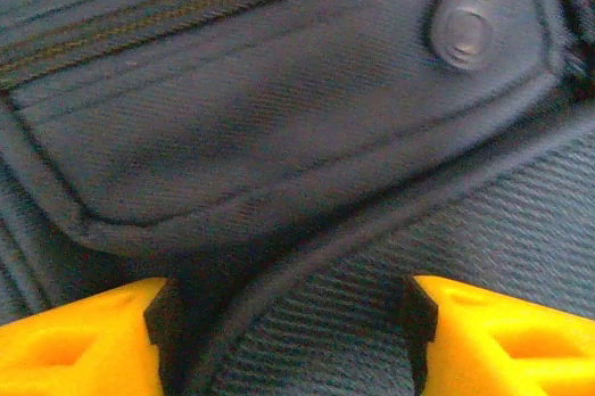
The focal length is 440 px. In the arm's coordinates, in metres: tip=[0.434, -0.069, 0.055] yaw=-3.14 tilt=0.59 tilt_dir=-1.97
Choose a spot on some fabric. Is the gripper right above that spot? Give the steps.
Fabric: pixel (551, 236)
Spot straight below the gripper: (294, 297)
Gap right in the image ≈ 0.059 m
Gap up in the image ≈ 0.011 m
Image right, in the arm's axes = (cos(yaw), sin(yaw)) = (cos(-3.14), sin(-3.14)) = (-1.000, -0.002)
Image up, in the arm's axes = (-sin(yaw), cos(yaw)) = (0.002, -1.000)
Move = gap right × image right + gap up × image up = 0.059 × (-1.000, -0.002) + 0.011 × (0.002, -1.000) = (-0.059, -0.011) m
New position = tip + move = (0.434, -0.069) + (-0.059, -0.011) = (0.375, -0.080) m
Length of the move = √((-0.059)² + (-0.011)²) = 0.060 m
Lined up (within 0.02 m)? 0.060 ≥ 0.02, so no
